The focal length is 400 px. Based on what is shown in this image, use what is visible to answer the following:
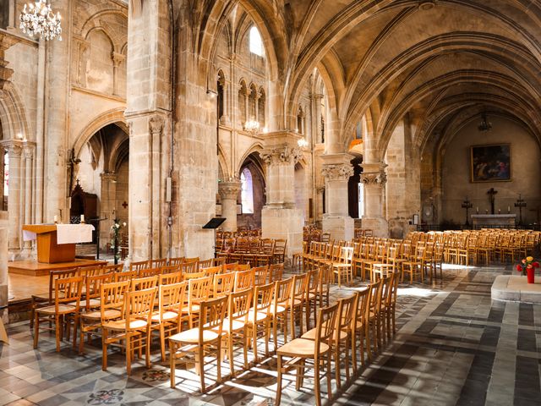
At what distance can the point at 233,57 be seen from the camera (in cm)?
2197

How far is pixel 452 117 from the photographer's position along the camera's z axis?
28391mm

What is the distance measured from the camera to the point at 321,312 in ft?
11.1

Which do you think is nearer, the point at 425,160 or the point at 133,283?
the point at 133,283

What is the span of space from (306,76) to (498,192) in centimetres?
2082

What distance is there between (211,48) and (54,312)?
7257mm

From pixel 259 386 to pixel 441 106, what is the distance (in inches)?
991

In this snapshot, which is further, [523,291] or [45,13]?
[45,13]

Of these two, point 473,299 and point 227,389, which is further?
point 473,299

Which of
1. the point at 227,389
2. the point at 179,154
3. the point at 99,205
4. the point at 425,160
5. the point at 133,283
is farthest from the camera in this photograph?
the point at 425,160

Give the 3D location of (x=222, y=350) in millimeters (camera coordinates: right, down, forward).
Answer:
(-533, 1647, 4422)

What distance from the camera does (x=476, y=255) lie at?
13.4 metres

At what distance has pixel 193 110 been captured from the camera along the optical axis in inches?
365

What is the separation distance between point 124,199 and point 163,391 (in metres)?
20.6

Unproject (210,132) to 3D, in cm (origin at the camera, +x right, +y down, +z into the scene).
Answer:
(-148, -173, 970)

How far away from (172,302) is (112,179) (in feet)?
60.3

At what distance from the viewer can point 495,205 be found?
28.1m

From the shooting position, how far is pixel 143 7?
30.1ft

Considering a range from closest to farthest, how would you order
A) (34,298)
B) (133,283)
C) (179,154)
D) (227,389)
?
(227,389), (133,283), (34,298), (179,154)

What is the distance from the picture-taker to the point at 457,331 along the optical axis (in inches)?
215

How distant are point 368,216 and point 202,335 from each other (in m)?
17.3

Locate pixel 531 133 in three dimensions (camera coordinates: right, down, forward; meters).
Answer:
(17.78, -4.75, 27.00)

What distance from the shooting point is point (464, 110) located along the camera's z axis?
1107 inches
